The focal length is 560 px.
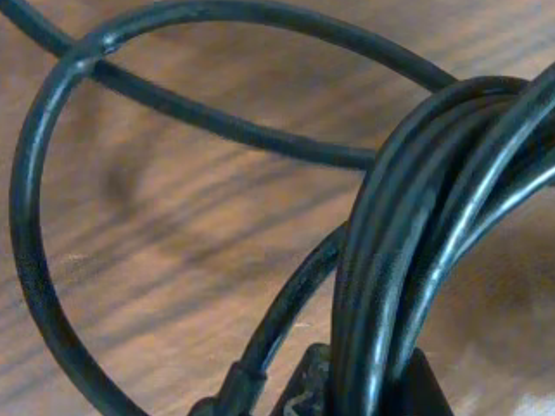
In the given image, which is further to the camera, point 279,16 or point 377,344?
point 279,16

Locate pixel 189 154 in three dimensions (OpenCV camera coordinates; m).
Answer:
(-0.023, -0.014, 0.155)

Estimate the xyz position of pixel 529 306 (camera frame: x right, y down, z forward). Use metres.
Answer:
(0.078, 0.031, 0.164)

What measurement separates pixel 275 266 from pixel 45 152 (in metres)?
0.063

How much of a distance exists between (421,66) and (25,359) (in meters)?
0.127

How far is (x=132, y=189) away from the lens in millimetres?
154

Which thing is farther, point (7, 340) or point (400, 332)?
point (7, 340)

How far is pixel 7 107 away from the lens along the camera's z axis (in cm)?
15.1

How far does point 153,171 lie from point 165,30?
38mm

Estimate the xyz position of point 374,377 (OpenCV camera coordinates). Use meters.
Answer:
(0.014, 0.025, 0.081)

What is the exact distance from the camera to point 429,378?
0.259 ft

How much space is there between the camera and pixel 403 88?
0.524 feet

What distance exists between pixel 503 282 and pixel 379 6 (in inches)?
3.58

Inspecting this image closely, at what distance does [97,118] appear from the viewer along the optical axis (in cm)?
15.2

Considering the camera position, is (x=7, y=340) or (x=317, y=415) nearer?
(x=317, y=415)

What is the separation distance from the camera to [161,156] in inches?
6.06

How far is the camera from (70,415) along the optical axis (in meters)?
0.153

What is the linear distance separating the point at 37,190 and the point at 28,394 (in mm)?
51

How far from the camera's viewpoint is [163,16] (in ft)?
0.485

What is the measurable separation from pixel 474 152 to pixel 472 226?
12 millimetres

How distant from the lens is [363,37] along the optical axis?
0.151 meters
